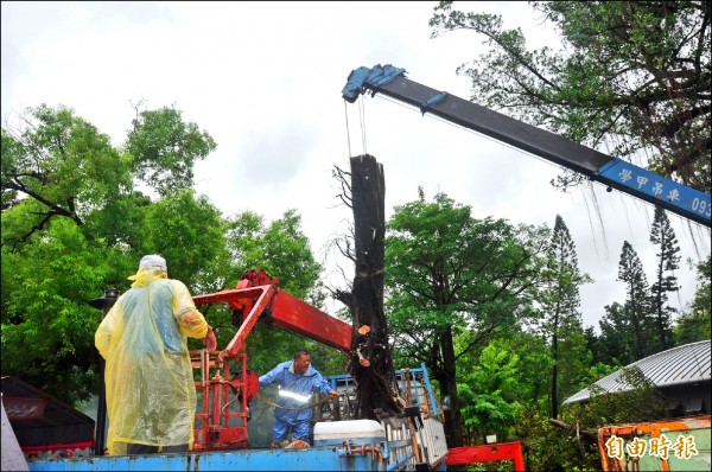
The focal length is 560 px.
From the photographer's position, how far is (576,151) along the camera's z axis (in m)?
7.44

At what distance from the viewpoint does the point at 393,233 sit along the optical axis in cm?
1752

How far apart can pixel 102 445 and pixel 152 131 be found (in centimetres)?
1150

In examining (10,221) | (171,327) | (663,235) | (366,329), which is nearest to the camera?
(171,327)

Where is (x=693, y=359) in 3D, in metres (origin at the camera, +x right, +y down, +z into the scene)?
(3.51, 1.29, 5.86)

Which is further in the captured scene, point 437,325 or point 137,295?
point 437,325

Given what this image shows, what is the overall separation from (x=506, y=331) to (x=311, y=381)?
10.4m

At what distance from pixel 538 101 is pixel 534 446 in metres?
6.52

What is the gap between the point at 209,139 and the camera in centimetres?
1775

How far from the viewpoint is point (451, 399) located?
55.1 ft

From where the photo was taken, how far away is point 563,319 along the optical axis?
17.4 m

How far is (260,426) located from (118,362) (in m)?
5.06

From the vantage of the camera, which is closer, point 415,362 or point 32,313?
point 32,313

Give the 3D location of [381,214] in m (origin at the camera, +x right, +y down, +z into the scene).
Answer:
(0.29, -0.25, 6.42)

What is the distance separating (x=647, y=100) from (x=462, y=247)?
8.10m

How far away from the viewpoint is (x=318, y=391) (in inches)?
272

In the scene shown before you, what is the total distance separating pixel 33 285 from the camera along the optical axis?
430 inches

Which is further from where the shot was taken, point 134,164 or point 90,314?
point 134,164

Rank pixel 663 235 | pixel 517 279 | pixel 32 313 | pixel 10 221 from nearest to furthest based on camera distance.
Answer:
pixel 663 235 → pixel 32 313 → pixel 10 221 → pixel 517 279

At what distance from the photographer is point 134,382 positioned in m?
3.81

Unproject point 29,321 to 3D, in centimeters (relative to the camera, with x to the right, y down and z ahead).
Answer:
(-644, 169, 1111)

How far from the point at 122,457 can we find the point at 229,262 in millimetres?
11347

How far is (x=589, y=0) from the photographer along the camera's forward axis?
32.4 feet
